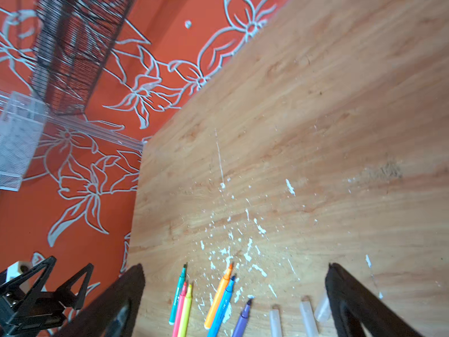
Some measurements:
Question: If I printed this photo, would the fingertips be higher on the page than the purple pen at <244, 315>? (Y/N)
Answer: Y.

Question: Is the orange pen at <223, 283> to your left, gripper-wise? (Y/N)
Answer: Y

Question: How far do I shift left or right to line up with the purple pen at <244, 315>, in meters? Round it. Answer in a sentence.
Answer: For the fingers to line up with the purple pen at <244, 315>, the hand should shift 0.02 meters to the right.

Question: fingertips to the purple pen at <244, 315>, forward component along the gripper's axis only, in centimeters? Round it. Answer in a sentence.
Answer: The gripper's remaining advance to be level with the purple pen at <244, 315> is 12 centimeters.

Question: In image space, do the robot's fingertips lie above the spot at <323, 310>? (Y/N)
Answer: Y.

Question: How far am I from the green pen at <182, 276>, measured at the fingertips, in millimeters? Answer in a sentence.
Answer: The gap from the gripper tips to the green pen at <182, 276> is around 436 millimeters.

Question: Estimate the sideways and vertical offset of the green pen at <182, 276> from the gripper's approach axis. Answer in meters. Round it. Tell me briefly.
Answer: It's 0.12 meters to the left and 0.34 meters down.

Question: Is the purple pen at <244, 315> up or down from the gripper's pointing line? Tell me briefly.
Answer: The gripper should go down.

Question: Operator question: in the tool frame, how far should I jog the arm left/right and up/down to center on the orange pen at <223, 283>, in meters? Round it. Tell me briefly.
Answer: Move 0.02 meters to the left and 0.26 meters down.

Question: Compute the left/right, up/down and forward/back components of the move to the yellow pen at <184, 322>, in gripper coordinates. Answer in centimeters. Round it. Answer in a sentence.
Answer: Move 11 centimeters to the left, 39 centimeters down and 17 centimeters forward.

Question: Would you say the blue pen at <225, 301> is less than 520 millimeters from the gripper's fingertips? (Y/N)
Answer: Y

